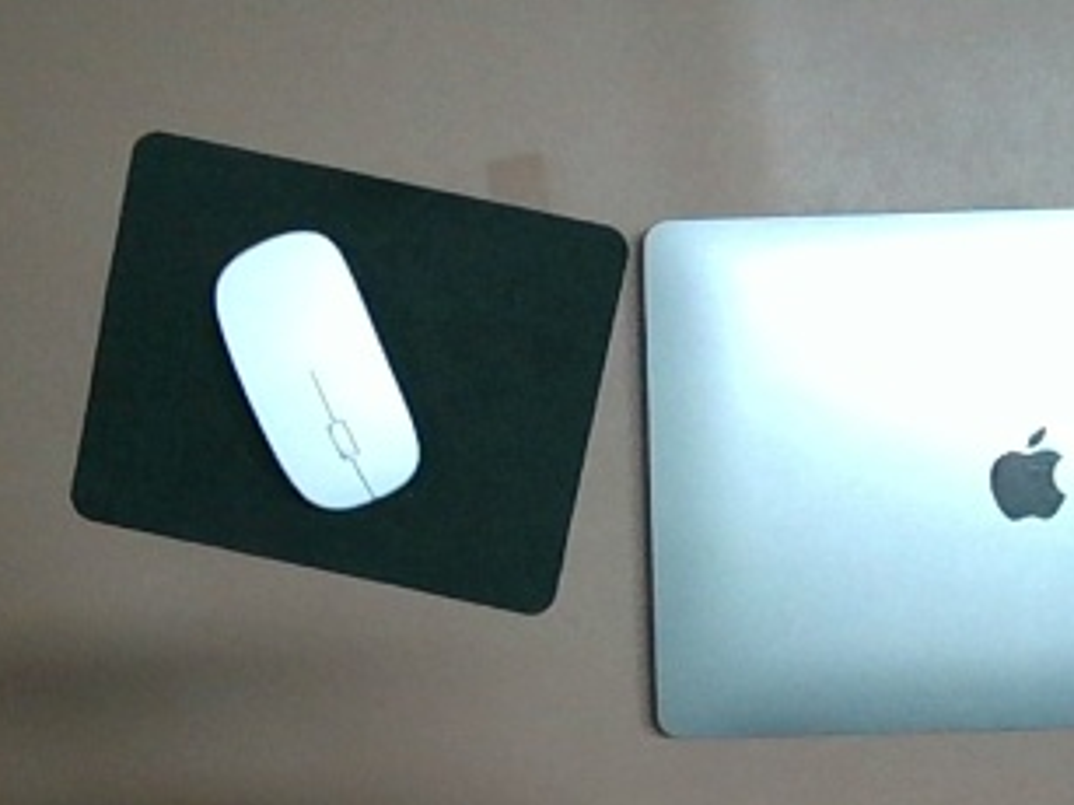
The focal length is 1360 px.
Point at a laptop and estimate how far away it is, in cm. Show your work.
Pixel: (1051, 467)
Endpoints: (1020, 210), (1036, 724)
Apparent size = √((1036 − 1020)² + (724 − 210)²) = 514 px
Real size ≈ 20.9 cm
Depth = focal length × real size / apparent size = 1360 × 20.9 / 514 = 55.3 cm
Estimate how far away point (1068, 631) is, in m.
0.554
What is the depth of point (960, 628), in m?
0.554
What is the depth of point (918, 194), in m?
0.544
